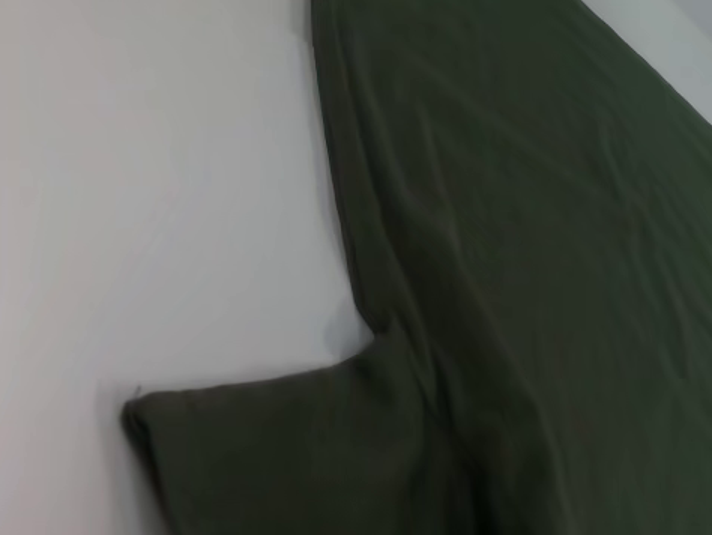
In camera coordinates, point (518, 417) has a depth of 29.5 centimeters.
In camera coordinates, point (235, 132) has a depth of 28.7 centimeters.
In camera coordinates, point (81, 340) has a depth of 20.4 centimeters.
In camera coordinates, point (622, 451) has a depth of 34.8 centimeters.
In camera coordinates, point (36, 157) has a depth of 22.4 centimeters.
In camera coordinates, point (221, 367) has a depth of 22.9 centimeters.
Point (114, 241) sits 22.7 centimeters from the camera.
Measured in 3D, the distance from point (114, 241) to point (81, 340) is 3.2 centimeters.
